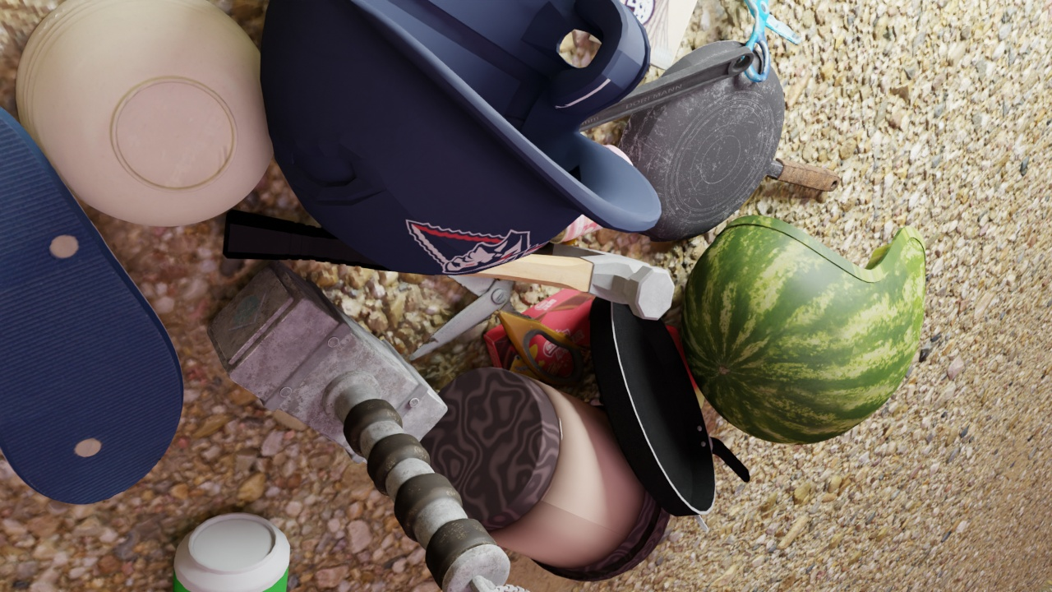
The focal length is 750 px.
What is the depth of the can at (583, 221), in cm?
64.0
